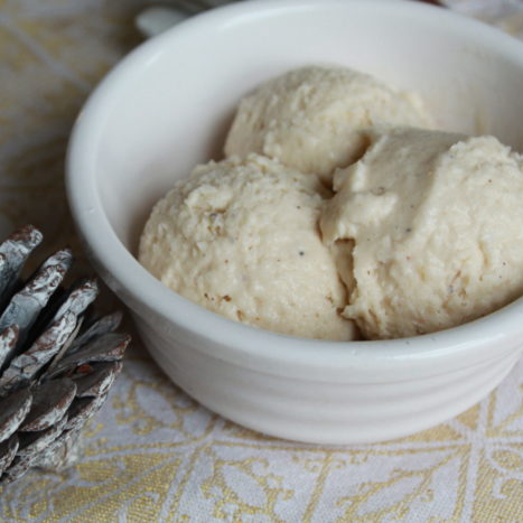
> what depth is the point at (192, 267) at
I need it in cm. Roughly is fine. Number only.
27
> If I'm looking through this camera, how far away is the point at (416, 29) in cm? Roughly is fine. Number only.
32
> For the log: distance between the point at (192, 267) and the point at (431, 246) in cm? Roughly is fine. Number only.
5
